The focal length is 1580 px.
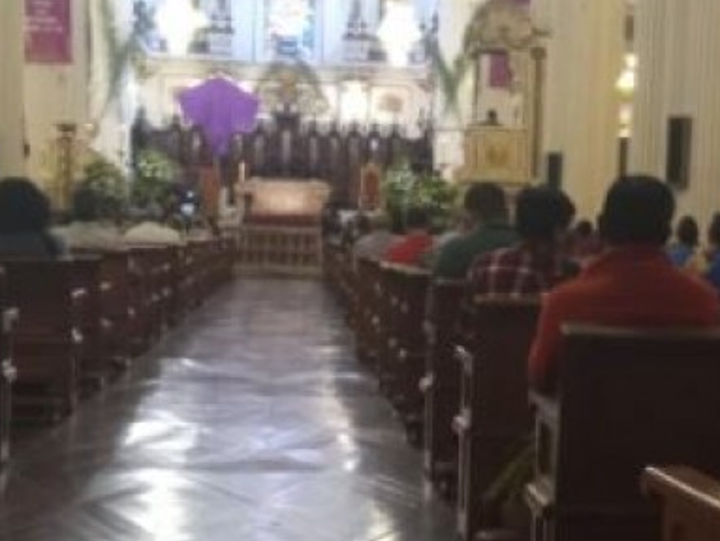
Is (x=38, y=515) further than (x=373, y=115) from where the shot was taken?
No

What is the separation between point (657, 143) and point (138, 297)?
502cm

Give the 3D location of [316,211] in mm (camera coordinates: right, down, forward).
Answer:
(-871, -1186, 31681)

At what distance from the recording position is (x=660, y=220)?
174 inches

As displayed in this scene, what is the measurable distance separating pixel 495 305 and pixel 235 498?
172cm

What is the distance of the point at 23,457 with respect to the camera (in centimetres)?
787

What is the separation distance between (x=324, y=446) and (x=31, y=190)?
96.8 inches

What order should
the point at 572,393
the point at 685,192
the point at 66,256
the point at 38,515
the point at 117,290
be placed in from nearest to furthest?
the point at 572,393 → the point at 38,515 → the point at 66,256 → the point at 117,290 → the point at 685,192

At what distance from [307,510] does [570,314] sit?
98.7 inches

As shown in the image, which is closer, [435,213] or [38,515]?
[38,515]

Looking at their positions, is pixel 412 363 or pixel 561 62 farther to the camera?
pixel 561 62

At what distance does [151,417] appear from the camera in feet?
30.8

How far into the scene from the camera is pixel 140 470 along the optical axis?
7.48 meters

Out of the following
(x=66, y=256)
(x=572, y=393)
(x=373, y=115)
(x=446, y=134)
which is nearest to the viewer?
(x=572, y=393)

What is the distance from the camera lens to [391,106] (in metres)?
43.1

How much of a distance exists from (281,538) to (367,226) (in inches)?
559

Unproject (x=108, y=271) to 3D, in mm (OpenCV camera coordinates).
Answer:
(-1872, 7, 11669)

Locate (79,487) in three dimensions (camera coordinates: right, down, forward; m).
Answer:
(-1.26, 0.97, 7.02)

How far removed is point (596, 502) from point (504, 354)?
1488 mm

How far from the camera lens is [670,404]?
4190mm

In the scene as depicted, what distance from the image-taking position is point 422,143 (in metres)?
38.8

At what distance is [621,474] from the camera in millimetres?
4298

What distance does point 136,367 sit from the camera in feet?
40.5
